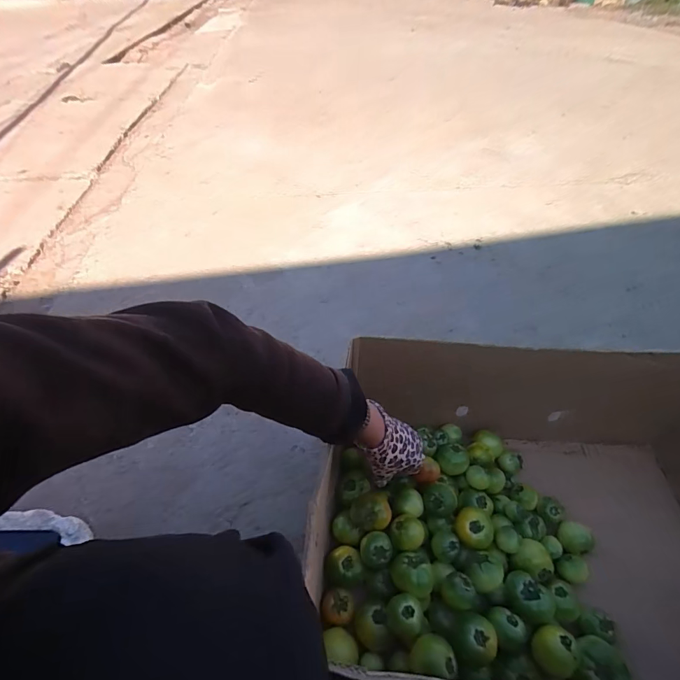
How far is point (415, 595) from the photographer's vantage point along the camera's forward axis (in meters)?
0.455

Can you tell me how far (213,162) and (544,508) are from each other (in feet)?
5.338

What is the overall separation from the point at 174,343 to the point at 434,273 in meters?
0.848

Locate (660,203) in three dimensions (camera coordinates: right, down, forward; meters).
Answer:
(1.062, -0.450, 1.326)

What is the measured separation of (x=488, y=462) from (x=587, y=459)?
0.640 feet

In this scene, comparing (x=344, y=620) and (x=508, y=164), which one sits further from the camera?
(x=508, y=164)

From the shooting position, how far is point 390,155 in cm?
157.7

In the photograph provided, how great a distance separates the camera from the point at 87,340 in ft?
0.747

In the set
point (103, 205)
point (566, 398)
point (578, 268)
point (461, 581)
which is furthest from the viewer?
point (103, 205)

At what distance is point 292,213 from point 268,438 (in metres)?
0.828

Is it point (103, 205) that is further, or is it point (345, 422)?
point (103, 205)

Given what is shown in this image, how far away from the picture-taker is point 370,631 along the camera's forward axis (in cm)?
44.0

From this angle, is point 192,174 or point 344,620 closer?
point 344,620

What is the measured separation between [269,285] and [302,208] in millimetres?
424

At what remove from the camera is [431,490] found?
0.531m

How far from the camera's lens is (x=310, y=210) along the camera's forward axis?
50.35 inches

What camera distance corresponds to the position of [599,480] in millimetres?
626

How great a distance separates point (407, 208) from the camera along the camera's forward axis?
4.199ft

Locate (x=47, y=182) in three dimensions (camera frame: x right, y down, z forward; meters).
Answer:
(-1.055, -0.566, 1.444)

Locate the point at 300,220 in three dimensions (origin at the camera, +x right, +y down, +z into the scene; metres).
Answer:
(-0.121, -0.368, 1.229)

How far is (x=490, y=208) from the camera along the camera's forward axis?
1.252m

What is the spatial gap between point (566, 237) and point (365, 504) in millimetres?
989

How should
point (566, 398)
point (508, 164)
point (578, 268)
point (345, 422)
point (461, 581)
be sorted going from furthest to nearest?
1. point (508, 164)
2. point (578, 268)
3. point (566, 398)
4. point (461, 581)
5. point (345, 422)
